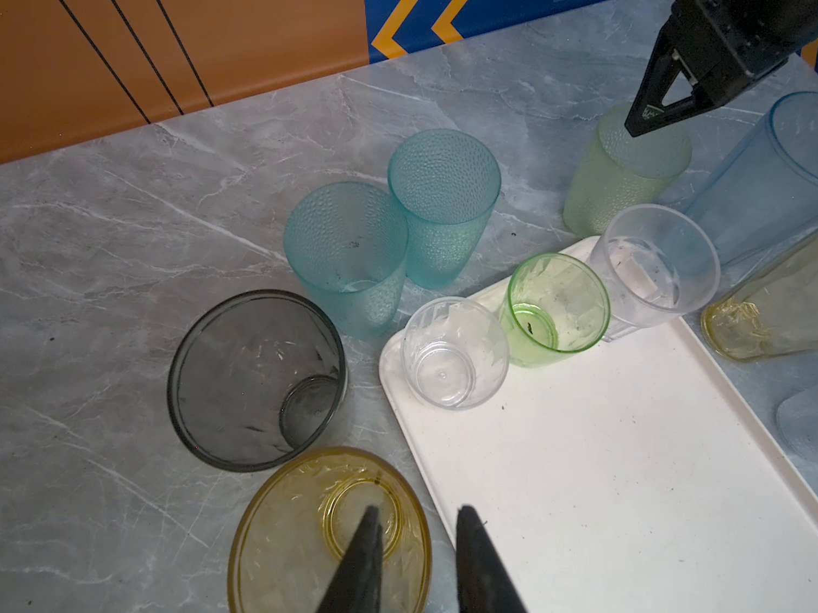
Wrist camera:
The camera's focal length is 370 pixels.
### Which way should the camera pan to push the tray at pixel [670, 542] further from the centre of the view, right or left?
left

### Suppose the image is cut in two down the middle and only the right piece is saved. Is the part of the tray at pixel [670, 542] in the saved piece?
yes

